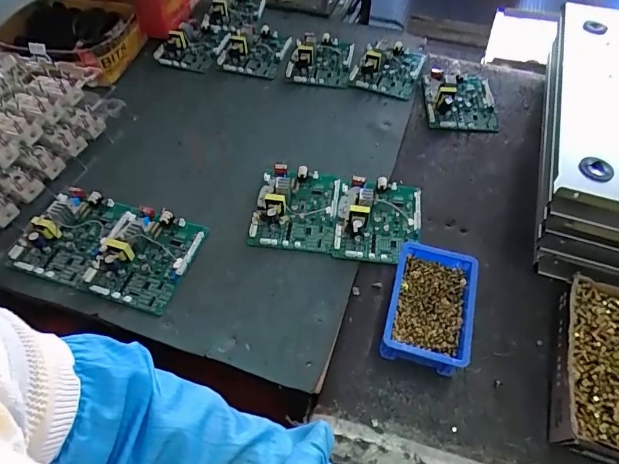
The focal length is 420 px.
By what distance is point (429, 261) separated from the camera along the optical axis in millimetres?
562

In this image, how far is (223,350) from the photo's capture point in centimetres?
53.2

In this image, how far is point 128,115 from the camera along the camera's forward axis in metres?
0.76

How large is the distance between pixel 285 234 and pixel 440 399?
0.976 ft

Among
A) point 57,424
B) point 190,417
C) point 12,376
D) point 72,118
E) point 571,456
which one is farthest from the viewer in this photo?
point 72,118

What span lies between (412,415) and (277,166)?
40.5cm

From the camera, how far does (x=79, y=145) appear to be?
0.74 meters

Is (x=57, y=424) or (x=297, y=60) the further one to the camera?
(x=297, y=60)

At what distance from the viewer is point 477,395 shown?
50.9cm

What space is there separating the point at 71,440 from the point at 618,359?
56.6 centimetres

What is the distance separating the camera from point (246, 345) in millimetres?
536

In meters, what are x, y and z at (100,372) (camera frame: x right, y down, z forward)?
(-0.139, 0.094, 0.282)

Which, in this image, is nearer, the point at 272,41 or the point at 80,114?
the point at 80,114

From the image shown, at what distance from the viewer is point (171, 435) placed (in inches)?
11.86

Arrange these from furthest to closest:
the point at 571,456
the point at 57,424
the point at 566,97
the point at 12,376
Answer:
1. the point at 566,97
2. the point at 571,456
3. the point at 57,424
4. the point at 12,376

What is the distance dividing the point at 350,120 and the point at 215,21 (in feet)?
1.24

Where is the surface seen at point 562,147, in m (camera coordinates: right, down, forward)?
(0.323, -0.108, 0.542)

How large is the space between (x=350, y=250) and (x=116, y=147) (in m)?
0.46

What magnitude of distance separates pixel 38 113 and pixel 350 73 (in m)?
0.55

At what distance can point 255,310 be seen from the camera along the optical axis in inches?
22.33

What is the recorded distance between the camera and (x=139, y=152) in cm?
73.0

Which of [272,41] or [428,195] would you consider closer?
[428,195]

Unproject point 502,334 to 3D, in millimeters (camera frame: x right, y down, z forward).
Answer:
(252, 134, 554)
